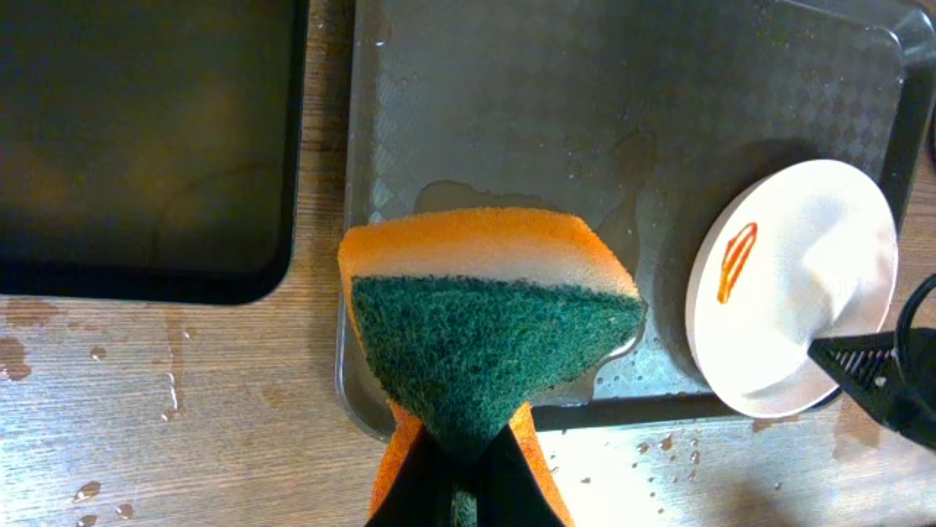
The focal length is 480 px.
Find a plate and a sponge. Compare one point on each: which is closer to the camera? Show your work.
Plate: pixel (794, 270), depth ≈ 35.6 cm
Sponge: pixel (492, 299), depth ≈ 6.5 cm
Compare the depths: 6.5 < 35.6
Answer: sponge
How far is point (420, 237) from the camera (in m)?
0.070
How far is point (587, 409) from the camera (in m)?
0.326
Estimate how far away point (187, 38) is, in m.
0.216
